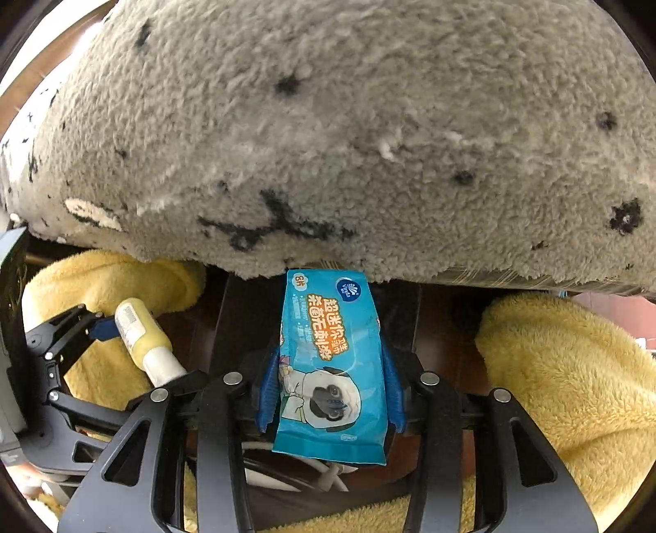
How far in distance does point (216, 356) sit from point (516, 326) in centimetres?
33.4

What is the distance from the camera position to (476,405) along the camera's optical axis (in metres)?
0.064

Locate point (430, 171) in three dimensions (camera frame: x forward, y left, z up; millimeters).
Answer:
(76, -35, 34)

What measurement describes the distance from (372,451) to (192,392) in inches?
2.79

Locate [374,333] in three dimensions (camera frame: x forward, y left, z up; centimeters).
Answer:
(10.4, -2.0, -2.7)

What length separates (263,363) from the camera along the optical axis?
0.086 metres

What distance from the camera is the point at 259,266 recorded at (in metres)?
0.187

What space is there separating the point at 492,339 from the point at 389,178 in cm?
27.9

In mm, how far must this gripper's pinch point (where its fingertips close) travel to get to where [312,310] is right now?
27

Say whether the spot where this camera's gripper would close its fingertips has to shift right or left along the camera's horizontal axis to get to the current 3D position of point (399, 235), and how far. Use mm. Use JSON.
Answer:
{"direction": "right", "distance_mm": 33}

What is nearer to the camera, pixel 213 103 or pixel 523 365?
pixel 213 103

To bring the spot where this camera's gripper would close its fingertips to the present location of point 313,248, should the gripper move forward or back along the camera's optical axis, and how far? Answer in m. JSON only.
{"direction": "forward", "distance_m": 0.021}

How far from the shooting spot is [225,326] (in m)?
0.243

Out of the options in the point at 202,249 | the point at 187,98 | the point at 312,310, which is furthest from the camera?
the point at 202,249

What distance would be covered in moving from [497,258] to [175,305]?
1.545ft

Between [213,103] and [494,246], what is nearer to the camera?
[213,103]

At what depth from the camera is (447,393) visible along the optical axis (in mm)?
65

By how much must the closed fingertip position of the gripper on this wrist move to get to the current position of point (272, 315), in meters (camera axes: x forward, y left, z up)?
(0.114, 0.055, -0.008)

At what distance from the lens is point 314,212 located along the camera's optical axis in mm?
115

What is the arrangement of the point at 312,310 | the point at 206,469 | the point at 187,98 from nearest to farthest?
the point at 206,469, the point at 187,98, the point at 312,310

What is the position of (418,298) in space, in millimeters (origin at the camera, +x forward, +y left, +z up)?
(214, -81, -26)

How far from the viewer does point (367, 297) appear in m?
0.118

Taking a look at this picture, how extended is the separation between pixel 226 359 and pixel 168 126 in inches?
8.74

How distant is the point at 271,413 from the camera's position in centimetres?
7.7

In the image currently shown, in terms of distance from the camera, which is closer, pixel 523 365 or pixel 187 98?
pixel 187 98

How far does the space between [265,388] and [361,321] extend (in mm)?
51

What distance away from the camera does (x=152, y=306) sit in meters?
0.338
